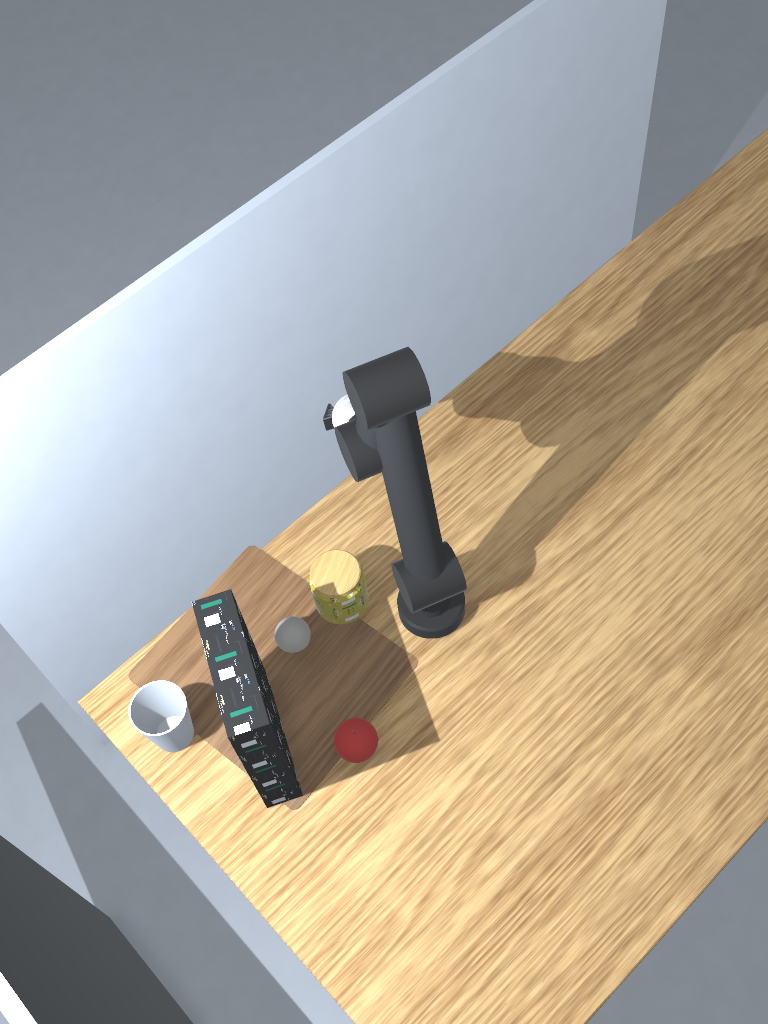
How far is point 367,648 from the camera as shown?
1.81 metres

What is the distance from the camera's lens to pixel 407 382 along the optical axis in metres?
1.44

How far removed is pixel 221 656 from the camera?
1.49 meters

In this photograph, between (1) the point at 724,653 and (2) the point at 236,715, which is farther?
(1) the point at 724,653

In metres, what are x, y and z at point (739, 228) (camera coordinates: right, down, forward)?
(0.685, -0.547, 2.206)

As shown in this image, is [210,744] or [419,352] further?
[419,352]

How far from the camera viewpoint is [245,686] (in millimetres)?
1466

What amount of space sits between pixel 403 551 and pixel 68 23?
10.607 feet

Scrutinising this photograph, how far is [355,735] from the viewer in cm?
167.2

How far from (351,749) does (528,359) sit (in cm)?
81.0

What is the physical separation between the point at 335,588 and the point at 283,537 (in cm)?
21.5

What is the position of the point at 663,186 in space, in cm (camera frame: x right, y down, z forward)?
(84.3, -98.2, 345.2)

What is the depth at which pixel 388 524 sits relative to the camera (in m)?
1.93

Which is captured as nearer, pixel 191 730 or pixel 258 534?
pixel 191 730

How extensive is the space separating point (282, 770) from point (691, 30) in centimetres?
318.9

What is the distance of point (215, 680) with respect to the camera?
1.47m

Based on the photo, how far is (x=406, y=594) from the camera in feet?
5.64
